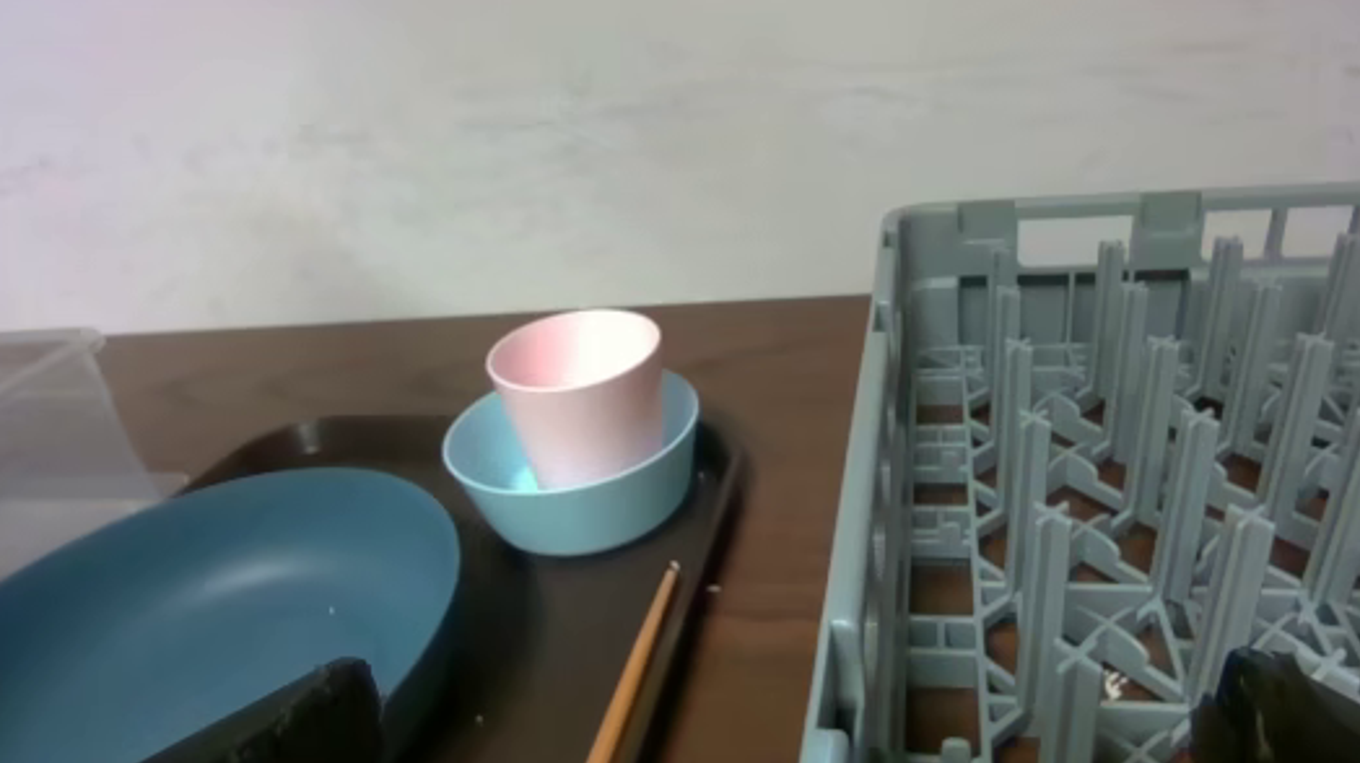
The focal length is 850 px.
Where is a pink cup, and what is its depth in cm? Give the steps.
Position in the image: (574, 362)
Opposite edges: (509, 420), (659, 370)
Span in the image = sqrt((659 - 509)**2 + (420 - 370)**2) = 158 px
Physical span ~ 6.7 cm
Distance = focal length * physical span / span in the image = 850 * 6.7 / 158 = 36.0 cm
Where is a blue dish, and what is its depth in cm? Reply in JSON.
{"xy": [281, 572], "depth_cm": 37.8}
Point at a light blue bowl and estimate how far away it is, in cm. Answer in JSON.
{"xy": [587, 517], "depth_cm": 36.3}
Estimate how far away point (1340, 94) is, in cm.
51.7
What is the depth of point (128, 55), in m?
0.590
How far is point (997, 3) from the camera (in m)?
0.513
